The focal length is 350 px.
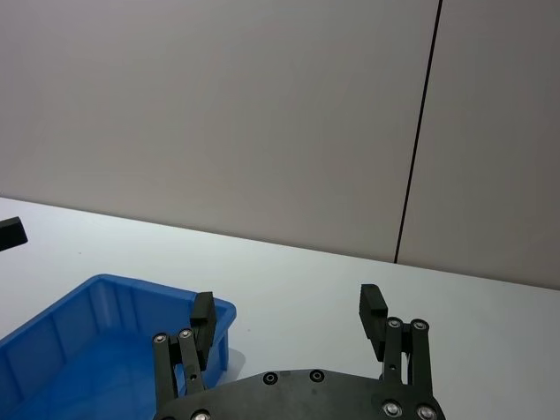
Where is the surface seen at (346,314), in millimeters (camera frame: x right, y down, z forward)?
(89, 140, 464)

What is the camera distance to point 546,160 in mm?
462

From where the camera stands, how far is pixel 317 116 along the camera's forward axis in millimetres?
529

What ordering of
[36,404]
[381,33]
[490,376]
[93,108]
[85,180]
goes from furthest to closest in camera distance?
[85,180] > [93,108] > [381,33] > [490,376] > [36,404]

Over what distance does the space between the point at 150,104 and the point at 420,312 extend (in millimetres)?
540

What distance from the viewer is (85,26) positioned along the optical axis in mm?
573

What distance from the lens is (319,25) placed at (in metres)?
0.481

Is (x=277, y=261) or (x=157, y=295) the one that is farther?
(x=277, y=261)

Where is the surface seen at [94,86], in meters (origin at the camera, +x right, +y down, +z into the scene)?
(-0.331, -0.220, 0.613)

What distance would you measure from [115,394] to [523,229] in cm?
56.4

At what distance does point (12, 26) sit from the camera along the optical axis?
0.608m

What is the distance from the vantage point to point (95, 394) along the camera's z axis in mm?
334

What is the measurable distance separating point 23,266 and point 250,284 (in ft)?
1.193

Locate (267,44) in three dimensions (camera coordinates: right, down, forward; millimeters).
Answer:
(-19, -244, 509)

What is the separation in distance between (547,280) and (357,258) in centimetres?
28.2

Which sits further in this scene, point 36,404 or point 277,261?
point 277,261

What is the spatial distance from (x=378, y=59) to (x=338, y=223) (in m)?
0.259

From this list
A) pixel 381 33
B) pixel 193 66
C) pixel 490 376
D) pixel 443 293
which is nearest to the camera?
pixel 490 376

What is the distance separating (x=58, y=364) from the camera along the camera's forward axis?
0.352 meters

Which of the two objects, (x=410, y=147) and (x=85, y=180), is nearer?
(x=410, y=147)

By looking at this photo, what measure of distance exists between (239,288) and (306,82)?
1.047 ft

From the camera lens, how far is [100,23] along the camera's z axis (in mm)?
566

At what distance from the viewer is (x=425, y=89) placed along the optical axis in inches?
18.75
